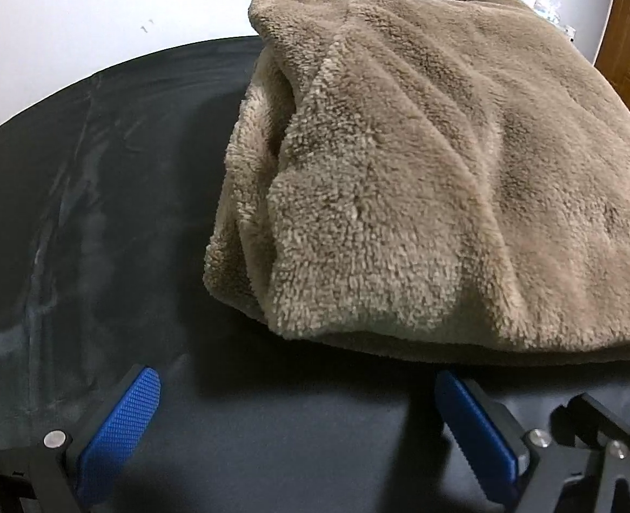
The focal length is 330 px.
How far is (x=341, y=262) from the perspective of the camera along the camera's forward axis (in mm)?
82

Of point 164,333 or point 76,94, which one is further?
point 76,94

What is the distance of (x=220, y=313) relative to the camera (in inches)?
5.59

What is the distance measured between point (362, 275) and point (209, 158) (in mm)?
166

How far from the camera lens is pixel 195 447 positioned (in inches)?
4.22

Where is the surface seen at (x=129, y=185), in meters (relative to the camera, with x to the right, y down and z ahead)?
(-0.124, -0.049, 0.194)

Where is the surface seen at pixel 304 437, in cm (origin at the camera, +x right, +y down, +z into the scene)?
(-0.3, 6.9, 11.3)

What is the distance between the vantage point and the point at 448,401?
0.104 metres

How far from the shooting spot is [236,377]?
0.413 ft

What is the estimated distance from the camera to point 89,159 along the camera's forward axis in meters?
0.212

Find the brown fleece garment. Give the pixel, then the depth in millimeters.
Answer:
[461,173], 83 millimeters

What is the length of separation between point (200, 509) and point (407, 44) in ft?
0.607

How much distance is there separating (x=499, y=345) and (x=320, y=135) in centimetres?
7.7

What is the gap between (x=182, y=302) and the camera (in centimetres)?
14.4

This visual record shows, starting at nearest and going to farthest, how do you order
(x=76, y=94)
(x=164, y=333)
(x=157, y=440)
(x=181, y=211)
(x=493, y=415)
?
1. (x=493, y=415)
2. (x=157, y=440)
3. (x=164, y=333)
4. (x=181, y=211)
5. (x=76, y=94)

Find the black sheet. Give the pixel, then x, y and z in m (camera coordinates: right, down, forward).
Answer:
(34,205), at (-0.211, -0.041, 0.181)

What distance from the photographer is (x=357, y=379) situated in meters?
0.126

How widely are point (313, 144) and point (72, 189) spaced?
206mm

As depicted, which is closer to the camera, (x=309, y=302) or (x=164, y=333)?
(x=309, y=302)
